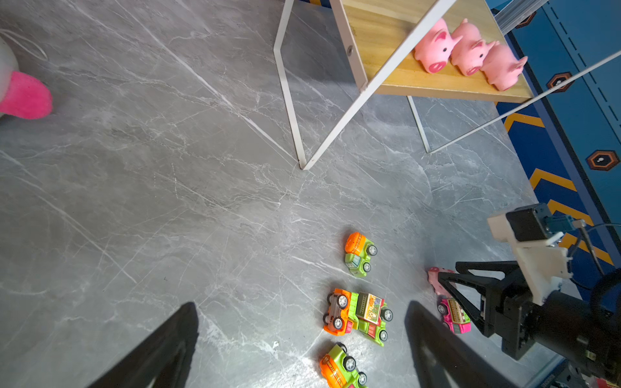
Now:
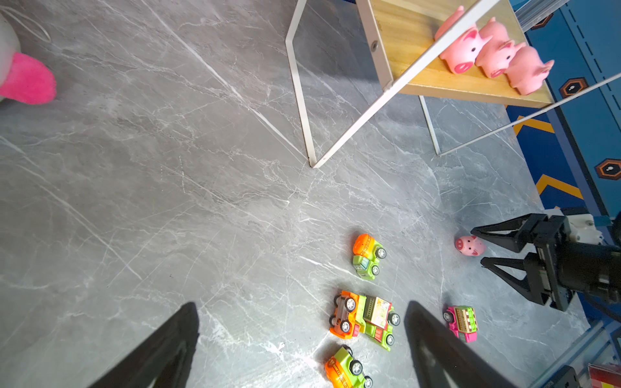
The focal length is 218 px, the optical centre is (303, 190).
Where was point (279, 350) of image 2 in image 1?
[273, 349]
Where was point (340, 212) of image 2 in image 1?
[331, 212]
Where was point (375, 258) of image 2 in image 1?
[366, 255]
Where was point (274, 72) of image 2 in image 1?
[263, 80]
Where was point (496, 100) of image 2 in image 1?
[476, 97]
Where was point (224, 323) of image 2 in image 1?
[219, 323]
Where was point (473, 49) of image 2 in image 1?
[444, 50]
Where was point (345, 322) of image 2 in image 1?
[338, 319]
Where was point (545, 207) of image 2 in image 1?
[540, 200]
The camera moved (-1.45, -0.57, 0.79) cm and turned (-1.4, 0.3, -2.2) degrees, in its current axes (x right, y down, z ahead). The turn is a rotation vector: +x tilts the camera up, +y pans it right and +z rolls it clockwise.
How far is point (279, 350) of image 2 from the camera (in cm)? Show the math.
Match in image 1: (273, 349)
Lens distortion: small, but non-square pixels can throw off triangulation
Estimated depth ≈ 23.9 cm
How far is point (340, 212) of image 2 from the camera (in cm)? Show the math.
Match in image 1: (331, 212)
Lens distortion: small
Without the rotation = (331, 212) rotated by (1.4, -0.3, 2.2) degrees = (329, 208)
Shift in x = 329 - 340 = -11 px
Pixels from centre = 329 - 303 = 26 px
Depth = (focal length * move right - pixels from centre * move ahead) / shift = (218 * (-1.45) - 26 * 0.79) / (-11) = (-316.1 - 20.54) / (-11) = -336.64 / (-11) = 30.6 cm
